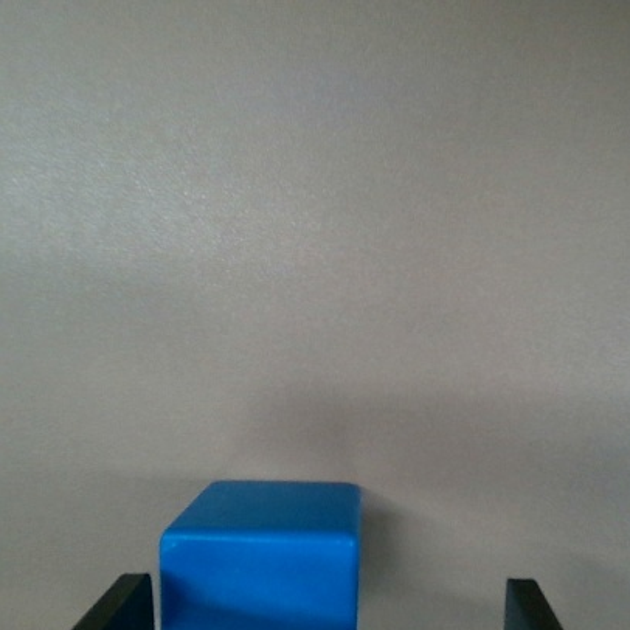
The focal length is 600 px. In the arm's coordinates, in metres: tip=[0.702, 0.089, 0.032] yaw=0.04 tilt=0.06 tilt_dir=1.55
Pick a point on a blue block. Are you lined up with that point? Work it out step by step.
Blue block: pixel (263, 554)
Going straight down, the gripper lands at: (335, 593)
Gap right in the image ≈ -0.016 m
Gap up in the image ≈ 0.017 m
Image right, in the arm's axes = (cos(yaw), sin(yaw)) = (cos(0.04), sin(0.04)) = (0.999, 0.040)
Image up, in the arm's axes = (-sin(yaw), cos(yaw)) = (-0.040, 0.999)
Move = gap right × image right + gap up × image up = -0.016 × (0.999, 0.040) + 0.017 × (-0.040, 0.999) = (-0.017, 0.016) m
Target = tip + move = (0.702, 0.089) + (-0.017, 0.016) = (0.685, 0.105) m
Length of the move = √((-0.017)² + 0.016²) = 0.023 m
Lined up (within 0.02 m)? 0.023 ≥ 0.02, so no
